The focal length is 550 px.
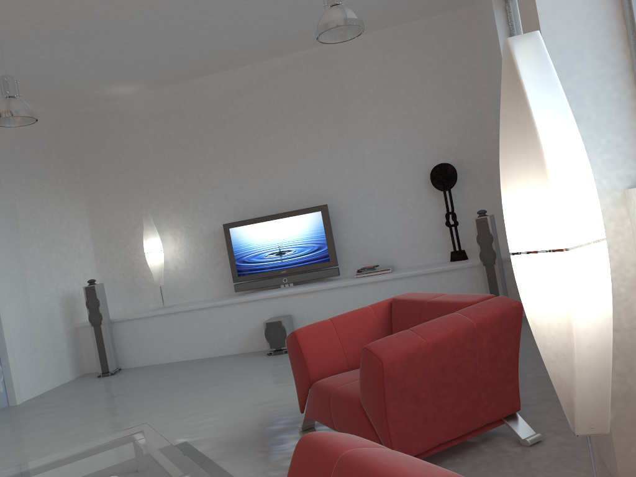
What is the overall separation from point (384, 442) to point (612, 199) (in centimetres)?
145

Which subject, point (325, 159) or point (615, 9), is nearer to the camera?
point (615, 9)

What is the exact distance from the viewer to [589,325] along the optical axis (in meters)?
1.81

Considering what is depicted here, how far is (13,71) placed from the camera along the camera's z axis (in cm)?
583

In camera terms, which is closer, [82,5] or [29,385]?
[82,5]

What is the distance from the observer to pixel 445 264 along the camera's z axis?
609 cm

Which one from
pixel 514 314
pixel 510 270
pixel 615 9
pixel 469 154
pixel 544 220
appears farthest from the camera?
pixel 469 154

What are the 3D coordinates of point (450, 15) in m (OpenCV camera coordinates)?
(1.54, -2.58, 6.39)

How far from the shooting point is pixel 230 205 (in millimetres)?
7140

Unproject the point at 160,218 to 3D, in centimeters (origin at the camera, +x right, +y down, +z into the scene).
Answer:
(-211, -26, 738)

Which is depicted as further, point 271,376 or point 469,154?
point 469,154

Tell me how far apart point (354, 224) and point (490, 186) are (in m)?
1.66

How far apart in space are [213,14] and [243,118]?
1837mm

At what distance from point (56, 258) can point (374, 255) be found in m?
3.98

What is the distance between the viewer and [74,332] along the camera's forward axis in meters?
7.01

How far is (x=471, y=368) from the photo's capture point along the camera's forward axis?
9.04 ft

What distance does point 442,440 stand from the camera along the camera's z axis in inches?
105

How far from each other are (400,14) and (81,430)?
17.3 feet

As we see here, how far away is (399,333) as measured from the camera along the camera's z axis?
2699mm

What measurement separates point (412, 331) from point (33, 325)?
5271 millimetres

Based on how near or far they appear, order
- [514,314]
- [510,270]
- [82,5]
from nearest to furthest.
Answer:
[514,314], [82,5], [510,270]

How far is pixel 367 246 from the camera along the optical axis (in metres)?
6.75

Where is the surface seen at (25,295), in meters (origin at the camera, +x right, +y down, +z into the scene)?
(-3.36, 0.66, 6.33)
